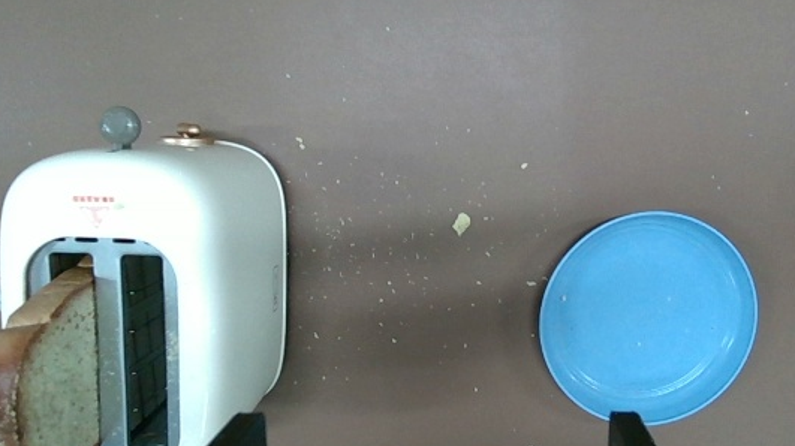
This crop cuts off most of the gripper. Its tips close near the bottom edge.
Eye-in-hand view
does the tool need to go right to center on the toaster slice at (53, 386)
No
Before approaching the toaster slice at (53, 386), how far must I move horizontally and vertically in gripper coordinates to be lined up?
8.7 inches to the left / 2.0 inches down.
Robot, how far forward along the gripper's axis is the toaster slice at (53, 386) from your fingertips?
Approximately 5.7 inches.
